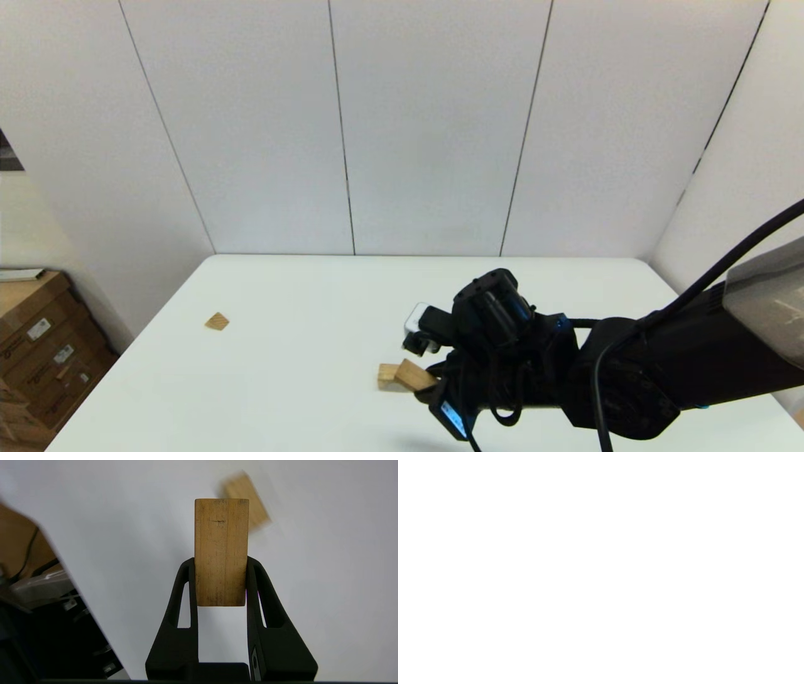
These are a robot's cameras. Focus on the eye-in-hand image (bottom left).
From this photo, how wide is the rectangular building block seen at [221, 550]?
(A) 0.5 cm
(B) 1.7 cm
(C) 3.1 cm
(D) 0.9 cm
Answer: (C) 3.1 cm
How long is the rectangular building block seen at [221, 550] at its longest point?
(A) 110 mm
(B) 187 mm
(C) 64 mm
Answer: (C) 64 mm
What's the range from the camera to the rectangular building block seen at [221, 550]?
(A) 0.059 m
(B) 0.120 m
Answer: (B) 0.120 m
